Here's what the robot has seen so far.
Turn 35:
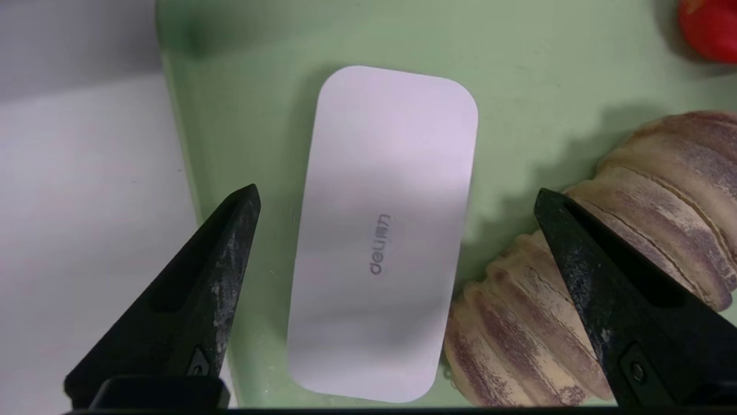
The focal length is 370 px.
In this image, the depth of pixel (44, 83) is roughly 16.8 cm.
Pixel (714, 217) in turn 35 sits 12.5 cm from the camera.
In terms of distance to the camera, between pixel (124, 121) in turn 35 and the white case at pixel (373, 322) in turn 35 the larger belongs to pixel (124, 121) in turn 35.
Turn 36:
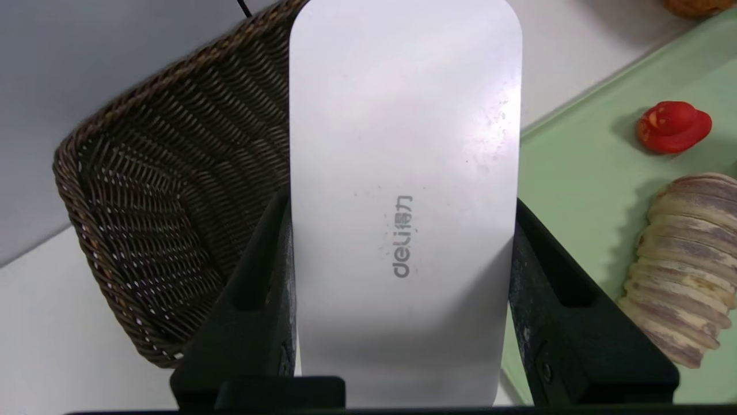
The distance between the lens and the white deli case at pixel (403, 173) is 10.8 cm.
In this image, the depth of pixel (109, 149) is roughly 28.9 cm.
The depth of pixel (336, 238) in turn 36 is 11.1 cm.
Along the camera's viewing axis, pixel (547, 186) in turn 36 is 33.3 cm out.
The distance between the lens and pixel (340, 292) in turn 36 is 11.4 cm.
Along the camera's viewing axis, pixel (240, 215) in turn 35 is 10.5 cm out.
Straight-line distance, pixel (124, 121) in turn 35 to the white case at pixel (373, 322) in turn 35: 14.4 cm.
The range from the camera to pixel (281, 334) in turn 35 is 17.4 cm.
